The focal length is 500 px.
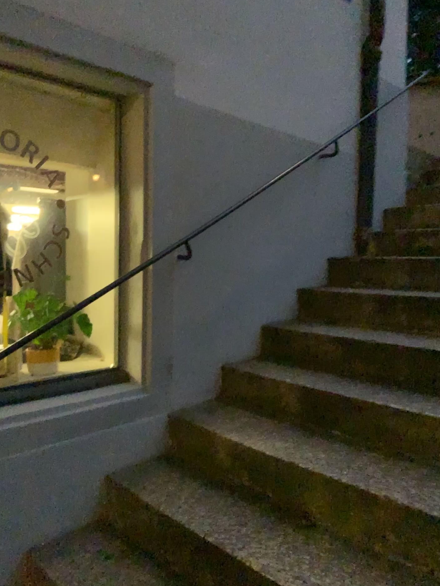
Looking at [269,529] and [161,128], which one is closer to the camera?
[269,529]

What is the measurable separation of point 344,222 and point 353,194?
21 cm

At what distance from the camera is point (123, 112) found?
2.17 meters

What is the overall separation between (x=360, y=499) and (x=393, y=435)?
0.35 m

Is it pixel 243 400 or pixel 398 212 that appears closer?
pixel 243 400

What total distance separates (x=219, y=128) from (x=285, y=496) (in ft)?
5.27

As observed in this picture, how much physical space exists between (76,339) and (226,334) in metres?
0.71

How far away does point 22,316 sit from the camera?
7.02 ft

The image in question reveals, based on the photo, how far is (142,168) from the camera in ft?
6.88

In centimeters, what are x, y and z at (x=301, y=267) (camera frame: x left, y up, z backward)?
(-47, 15, -286)

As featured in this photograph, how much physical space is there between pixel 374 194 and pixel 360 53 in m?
0.90

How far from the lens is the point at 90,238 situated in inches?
102

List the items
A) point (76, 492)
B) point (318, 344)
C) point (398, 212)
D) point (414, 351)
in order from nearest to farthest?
1. point (76, 492)
2. point (414, 351)
3. point (318, 344)
4. point (398, 212)

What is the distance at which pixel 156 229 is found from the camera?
6.91 feet

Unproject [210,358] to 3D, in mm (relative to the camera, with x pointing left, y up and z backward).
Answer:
(45, -311, -2379)

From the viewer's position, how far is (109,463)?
6.61 ft

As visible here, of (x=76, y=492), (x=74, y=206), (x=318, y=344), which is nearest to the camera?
(x=76, y=492)

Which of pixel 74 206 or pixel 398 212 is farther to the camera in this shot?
pixel 398 212

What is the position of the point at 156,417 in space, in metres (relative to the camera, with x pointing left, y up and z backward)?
(0.28, -0.54, -2.18)

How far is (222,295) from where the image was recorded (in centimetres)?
241

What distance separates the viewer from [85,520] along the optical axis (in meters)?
1.93

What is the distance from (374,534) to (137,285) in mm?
1296

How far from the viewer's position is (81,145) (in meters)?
2.34
